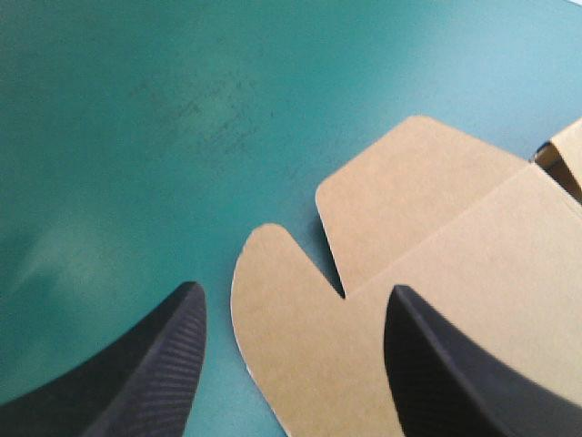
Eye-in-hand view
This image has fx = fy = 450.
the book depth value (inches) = Not visible
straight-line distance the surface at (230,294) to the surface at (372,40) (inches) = 13.5
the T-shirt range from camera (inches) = Not in view
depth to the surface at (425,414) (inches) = 3.6
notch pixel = (341,289)
